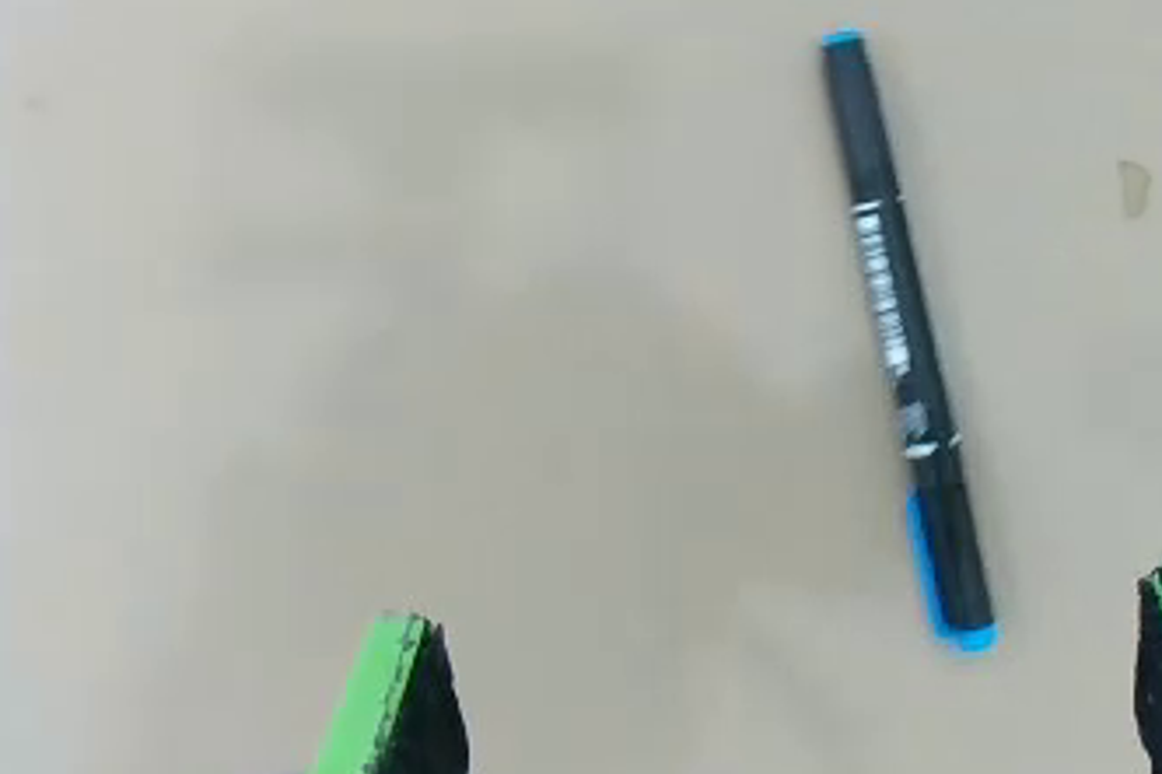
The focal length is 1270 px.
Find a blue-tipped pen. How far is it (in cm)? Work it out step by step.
Pixel: (897, 323)
Opposite edges: (842, 32), (968, 649)
Apparent size = √((968 - 842)² + (649 - 32)²) = 630 px
True size ≈ 13.2 cm
Depth = focal length · true size / apparent size = 1270 · 13.2 / 630 = 26.6 cm
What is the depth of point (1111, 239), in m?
0.26
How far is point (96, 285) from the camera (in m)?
0.26
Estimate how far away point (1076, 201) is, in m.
0.26
